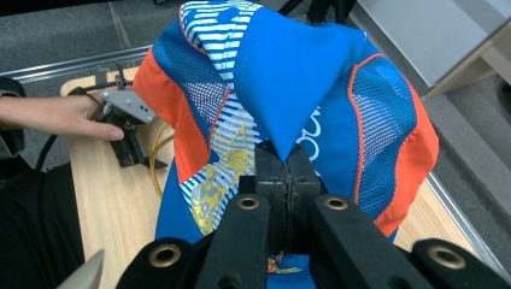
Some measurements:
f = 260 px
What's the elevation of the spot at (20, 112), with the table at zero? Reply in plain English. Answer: Its height is 10.8cm.
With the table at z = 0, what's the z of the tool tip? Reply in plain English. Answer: The drop is 33.8cm.
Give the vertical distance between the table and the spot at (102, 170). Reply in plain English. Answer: Its height is 0.0cm.
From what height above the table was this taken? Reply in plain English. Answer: It's 43.8cm up.
